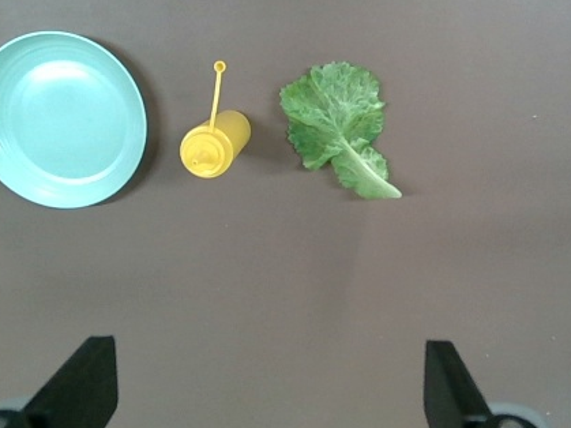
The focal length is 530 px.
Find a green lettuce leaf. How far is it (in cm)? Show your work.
Location: (331, 107)
Opposite edges: (325, 65), (348, 187)
Size in the image = sqrt((348 - 325)^2 + (187 - 65)^2) = 124 px
Actual size: about 14.0 cm
Distance = focal length * actual size / size in the image = 530 * 14.0 / 124 = 59.8 cm
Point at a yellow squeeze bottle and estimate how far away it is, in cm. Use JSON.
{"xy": [214, 143], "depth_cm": 46.2}
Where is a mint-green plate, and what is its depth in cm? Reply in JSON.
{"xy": [56, 107], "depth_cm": 60.3}
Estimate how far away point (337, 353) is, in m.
0.666
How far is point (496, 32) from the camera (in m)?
0.589
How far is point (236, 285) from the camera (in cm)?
65.0
